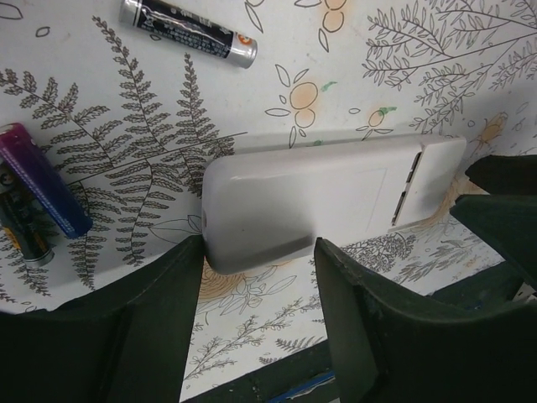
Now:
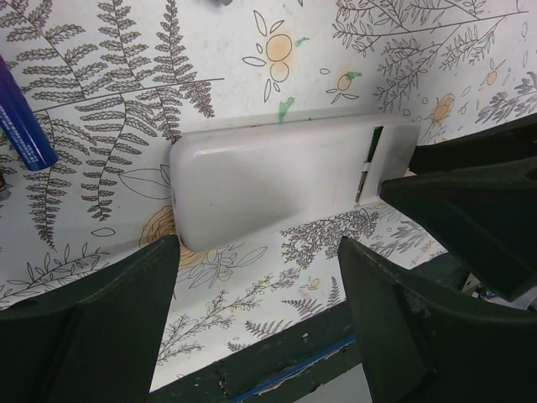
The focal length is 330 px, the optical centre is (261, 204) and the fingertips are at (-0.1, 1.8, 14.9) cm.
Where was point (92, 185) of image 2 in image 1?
[125, 238]
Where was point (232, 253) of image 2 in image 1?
[260, 284]
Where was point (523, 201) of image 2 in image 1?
out of view
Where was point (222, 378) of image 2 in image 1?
[255, 384]
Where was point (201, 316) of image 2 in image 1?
[233, 337]
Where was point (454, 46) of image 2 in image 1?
[508, 64]
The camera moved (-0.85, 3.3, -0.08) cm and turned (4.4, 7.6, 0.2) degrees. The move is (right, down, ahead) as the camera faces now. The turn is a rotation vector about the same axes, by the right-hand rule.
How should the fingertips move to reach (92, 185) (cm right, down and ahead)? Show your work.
In image 1: (125, 238)
Lens distortion: small
With the camera's turn undone = (125, 238) rotated by (-4.4, -7.6, -0.2) degrees = (69, 268)
Disparity in y = 268 − 185 = 83 px
Pixels from centre = 268 − 204 = 64 px
Depth = (focal length × move down − pixels from centre × move ahead) ÷ disparity = (330 × 3.3 − 64 × (-0.08)) ÷ 83 = (1089 − (-5.12)) ÷ 83 = 1094.12 ÷ 83 = 13.2 cm
Right of the camera = (x − centre x) × depth ÷ focal length = (92 − 261) × 13.2 ÷ 330 = -6.8 cm
Down from the camera = (y − centre y) × depth ÷ focal length = (185 − 204) × 13.2 ÷ 330 = -0.8 cm
From the fingertips = (right, down, depth) − fingertips = (-6.8, -0.8, 13.2) − (-0.1, 1.8, 14.9) = (-6.7, -2.6, -1.7) cm
Between the fingers? no
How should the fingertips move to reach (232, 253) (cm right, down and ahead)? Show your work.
In image 1: (260, 284)
Lens distortion: small
With the camera's turn undone = (260, 284) rotated by (-4.4, -7.6, -0.2) degrees = (216, 312)
Disparity in y = 312 − 253 = 59 px
Pixels from centre = 312 − 204 = 108 px
Depth = (focal length × move down − pixels from centre × move ahead) ÷ disparity = (330 × 3.3 − 108 × (-0.08)) ÷ 59 = (1089 − (-8.64)) ÷ 59 = 1097.64 ÷ 59 = 18.6 cm
Right of the camera = (x − centre x) × depth ÷ focal length = (232 − 261) × 18.6 ÷ 330 = -1.6 cm
Down from the camera = (y − centre y) × depth ÷ focal length = (253 − 204) × 18.6 ÷ 330 = 2.8 cm
From the fingertips = (right, down, depth) − fingertips = (-1.6, 2.8, 18.6) − (-0.1, 1.8, 14.9) = (-1.5, 1.0, 3.7) cm
Between the fingers? no
